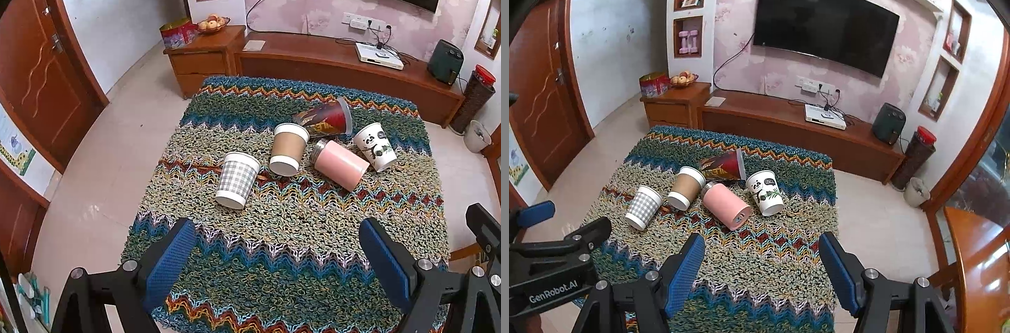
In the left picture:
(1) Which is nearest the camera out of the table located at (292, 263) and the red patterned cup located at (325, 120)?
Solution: the table
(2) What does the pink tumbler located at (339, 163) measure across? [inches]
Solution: 2.5 inches
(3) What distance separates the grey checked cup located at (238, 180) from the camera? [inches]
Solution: 13.9 inches
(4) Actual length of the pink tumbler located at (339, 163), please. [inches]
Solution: 4.0 inches
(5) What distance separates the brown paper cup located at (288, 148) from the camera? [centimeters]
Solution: 38.3 centimeters
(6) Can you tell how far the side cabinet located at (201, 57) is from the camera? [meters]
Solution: 1.224 meters
